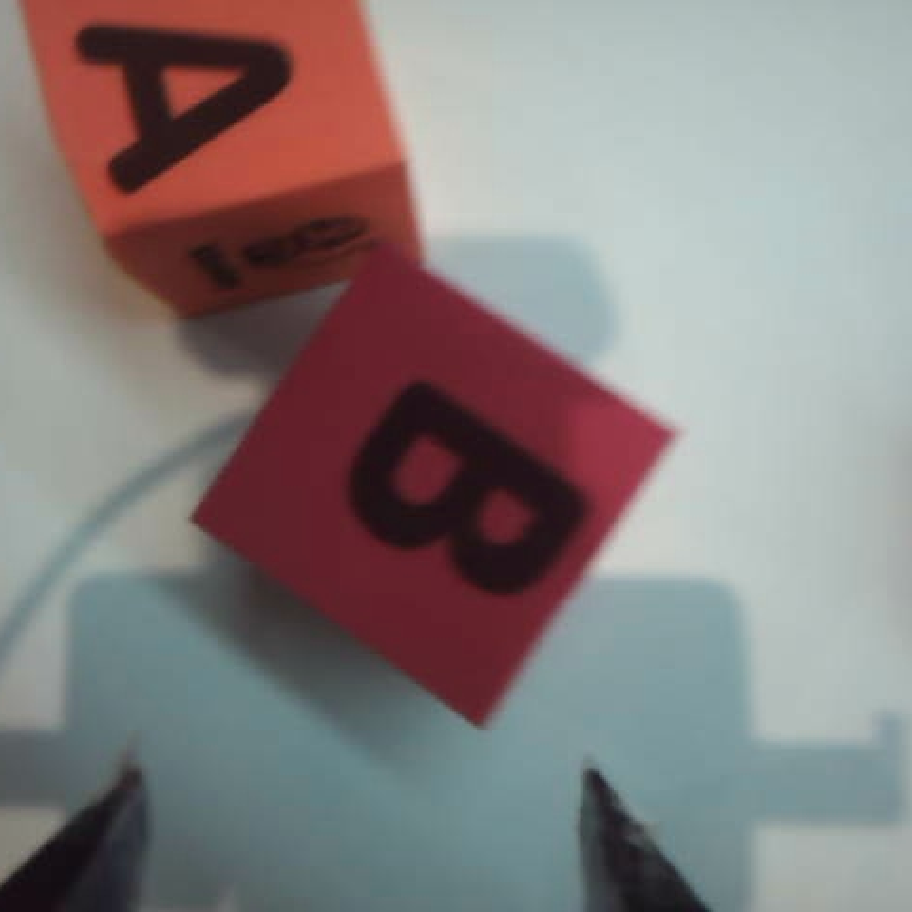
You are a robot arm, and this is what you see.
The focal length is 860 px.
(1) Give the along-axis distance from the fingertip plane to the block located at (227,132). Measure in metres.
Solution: 0.070 metres
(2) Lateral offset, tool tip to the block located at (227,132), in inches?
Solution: 0.9 inches to the left
